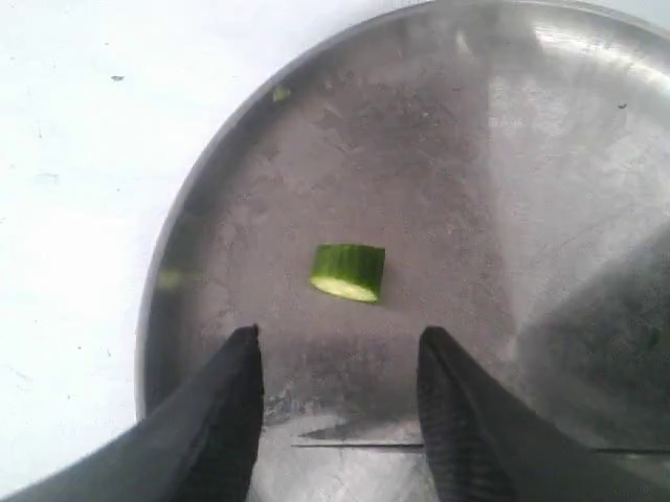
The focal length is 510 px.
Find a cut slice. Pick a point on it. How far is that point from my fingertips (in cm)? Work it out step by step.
Where the fingertips would meet: pixel (340, 364), depth ~ 12.0 cm
Cut slice: pixel (348, 271), depth ~ 14.8 cm
Ahead = object depth - fingertip depth = 14.8 - 12.0 = 2.8 cm
Right of the fingertips ~ 0.3 cm
Down from the fingertips ~ -1.9 cm
Straight-line distance = sqrt(ahead**2 + right**2 + down**2) = sqrt(2.8**2 + 0.3**2 + (-1.9)**2) = 3.4 cm
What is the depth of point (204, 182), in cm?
18.0
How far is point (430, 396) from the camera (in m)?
0.105
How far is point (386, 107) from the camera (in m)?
0.187
